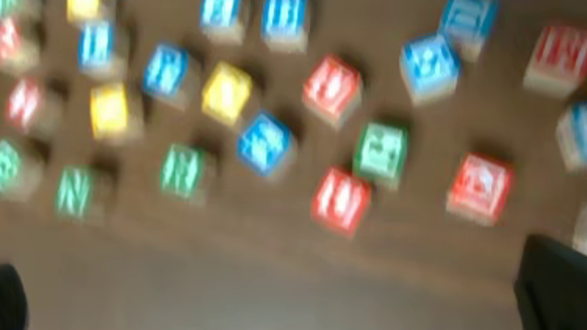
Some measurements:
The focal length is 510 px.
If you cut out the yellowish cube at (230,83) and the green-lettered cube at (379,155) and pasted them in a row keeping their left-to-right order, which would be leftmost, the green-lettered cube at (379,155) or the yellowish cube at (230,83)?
the yellowish cube
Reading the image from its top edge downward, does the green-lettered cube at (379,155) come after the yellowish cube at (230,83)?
yes
